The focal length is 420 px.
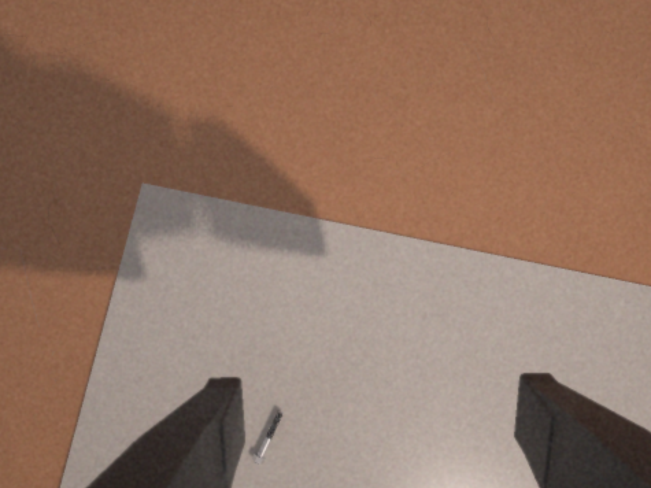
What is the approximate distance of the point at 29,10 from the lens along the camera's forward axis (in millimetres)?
203

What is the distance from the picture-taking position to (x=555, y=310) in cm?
21.5

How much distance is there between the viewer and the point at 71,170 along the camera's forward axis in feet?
0.64

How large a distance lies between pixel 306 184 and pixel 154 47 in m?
0.10

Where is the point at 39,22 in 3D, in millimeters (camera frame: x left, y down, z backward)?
(132, -102, -203)

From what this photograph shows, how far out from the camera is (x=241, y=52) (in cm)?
21.5

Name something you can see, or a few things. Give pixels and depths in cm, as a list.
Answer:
- bolt [267, 439]: 18.4 cm

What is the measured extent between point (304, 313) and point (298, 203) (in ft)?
0.17

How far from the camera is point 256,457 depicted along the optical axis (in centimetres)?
18.1

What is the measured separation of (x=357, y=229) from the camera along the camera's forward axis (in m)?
0.21

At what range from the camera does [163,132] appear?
0.667ft

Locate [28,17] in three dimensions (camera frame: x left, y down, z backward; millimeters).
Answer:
(136, -105, -203)

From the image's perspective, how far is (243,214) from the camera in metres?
0.20
